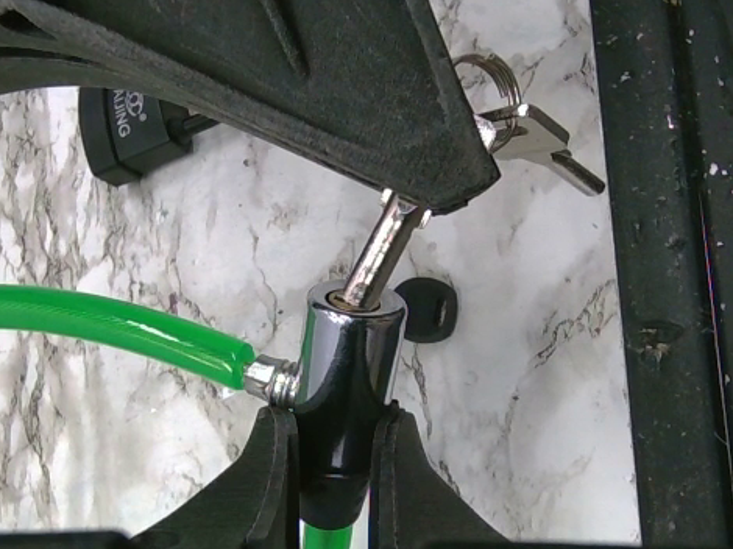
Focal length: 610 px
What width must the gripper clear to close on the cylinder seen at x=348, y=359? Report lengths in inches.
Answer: around 0.8 inches
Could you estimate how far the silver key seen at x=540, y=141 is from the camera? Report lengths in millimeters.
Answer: around 116 millimeters
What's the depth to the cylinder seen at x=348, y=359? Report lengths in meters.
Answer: around 0.124 meters
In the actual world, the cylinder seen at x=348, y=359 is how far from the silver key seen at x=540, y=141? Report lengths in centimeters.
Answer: around 5.6 centimeters
